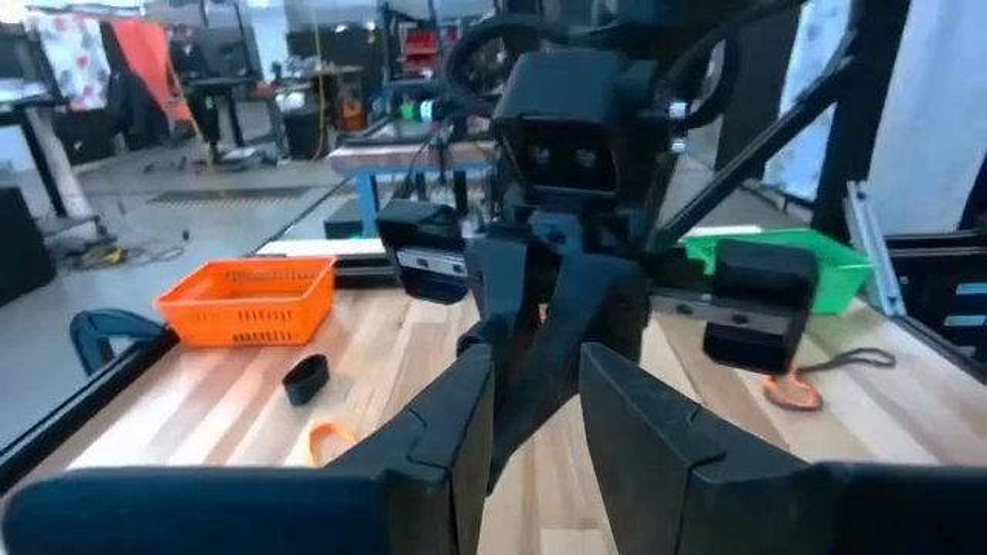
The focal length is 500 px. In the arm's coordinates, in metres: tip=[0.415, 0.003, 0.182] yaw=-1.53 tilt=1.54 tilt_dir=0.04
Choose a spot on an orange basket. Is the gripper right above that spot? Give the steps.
Orange basket: pixel (255, 301)
Going straight down, the gripper lands: below the image
Offset right in the image ≈ -0.247 m
Offset up in the image ≈ 0.336 m
Image right, in the arm's axes = (cos(yaw), sin(yaw)) = (cos(-1.53), sin(-1.53)) = (0.041, -0.999)
Image up, in the arm's axes = (-sin(yaw), cos(yaw)) = (0.999, 0.041)
Move = offset right × image right + offset up × image up = -0.247 × (0.041, -0.999) + 0.336 × (0.999, 0.041) = (0.326, 0.261) m
Goal = tip + move = (0.415, 0.003) + (0.326, 0.261) = (0.741, 0.264) m
Length of the move = √(0.326² + 0.261²) = 0.418 m
Lined up (within 0.02 m)? 0.418 ≥ 0.02, so no
